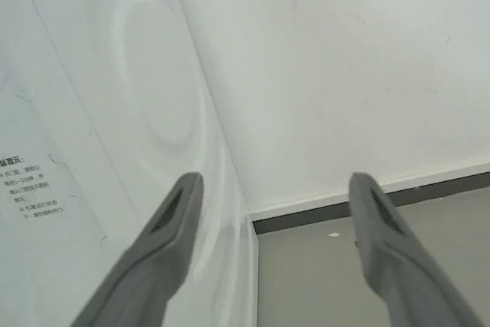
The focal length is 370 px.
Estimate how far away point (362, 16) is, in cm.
68.8
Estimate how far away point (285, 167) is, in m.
0.827
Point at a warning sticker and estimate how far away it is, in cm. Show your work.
Location: (22, 178)
Endpoints: (10, 157), (45, 216)
Apparent span = sqrt((45 - 10)^2 + (216 - 157)^2) = 69 px
Actual span: about 4.5 cm
Depth = focal length * actual span / apparent span = 370 * 4.5 / 69 = 24.1 cm
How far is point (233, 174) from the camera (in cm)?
78.6
